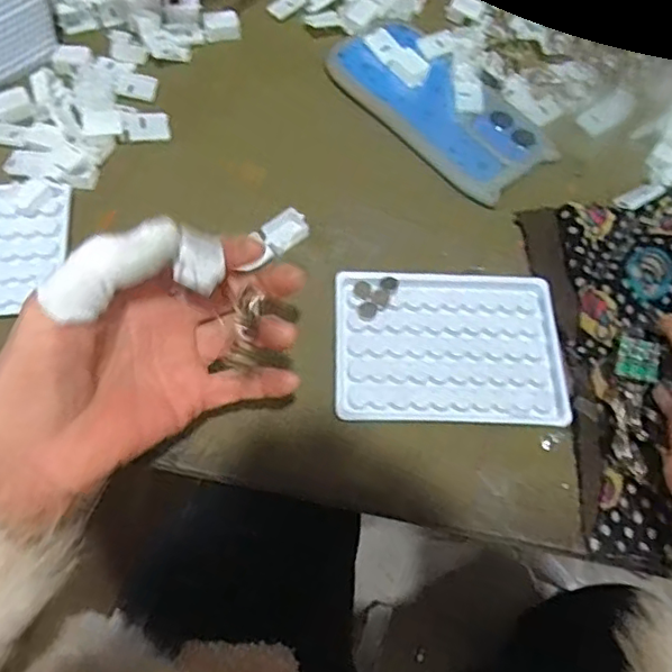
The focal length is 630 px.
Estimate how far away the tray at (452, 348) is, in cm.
37.0
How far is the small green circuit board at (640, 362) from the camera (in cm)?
35.4
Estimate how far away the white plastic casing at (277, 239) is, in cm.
40.0
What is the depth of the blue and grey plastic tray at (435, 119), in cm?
45.8
